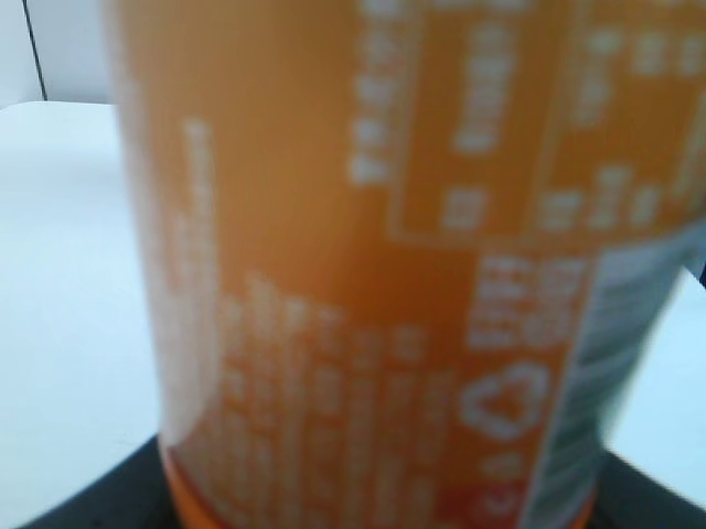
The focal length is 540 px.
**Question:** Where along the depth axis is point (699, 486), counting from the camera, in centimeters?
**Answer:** About 18.9 centimeters

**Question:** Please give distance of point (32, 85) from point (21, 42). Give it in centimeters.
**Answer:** About 4.6 centimeters

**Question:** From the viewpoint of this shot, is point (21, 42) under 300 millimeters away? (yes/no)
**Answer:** No

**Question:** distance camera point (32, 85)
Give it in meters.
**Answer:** About 0.619 meters

